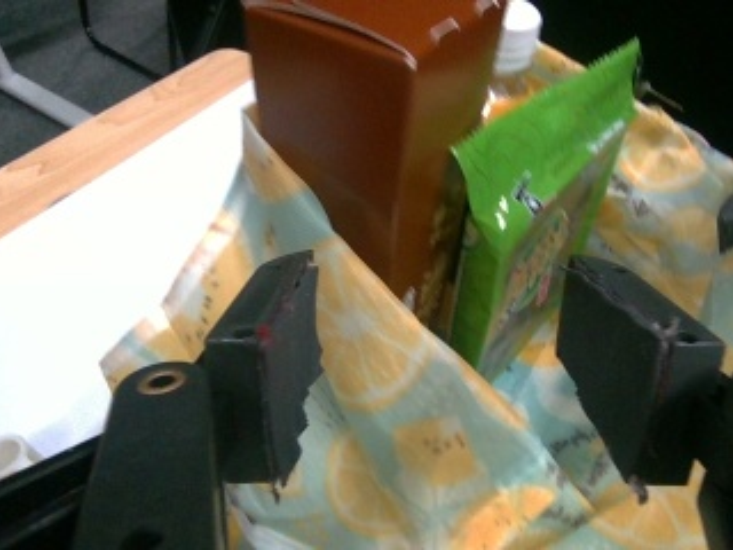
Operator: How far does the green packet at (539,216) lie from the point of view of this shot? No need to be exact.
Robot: 7 in
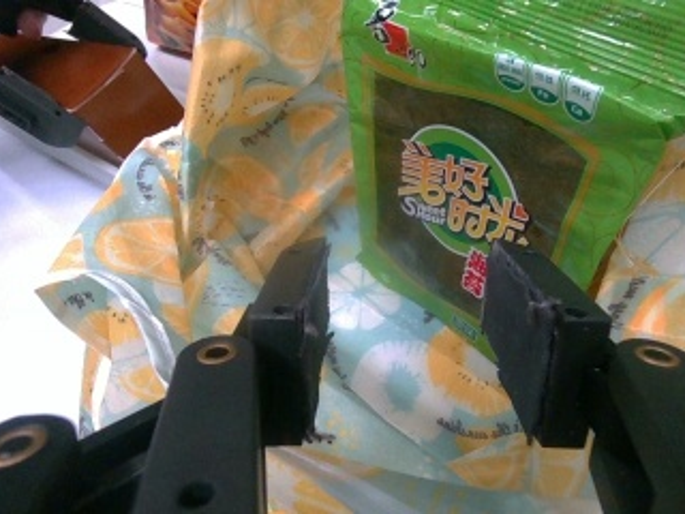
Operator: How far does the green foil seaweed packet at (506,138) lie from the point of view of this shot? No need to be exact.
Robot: 5 in
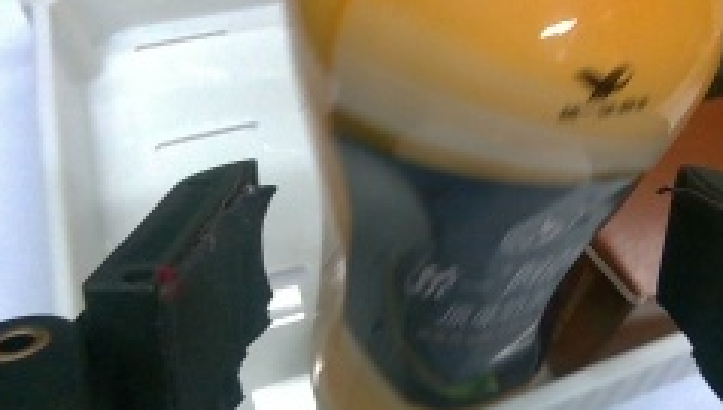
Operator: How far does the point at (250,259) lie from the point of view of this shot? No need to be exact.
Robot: 4 in
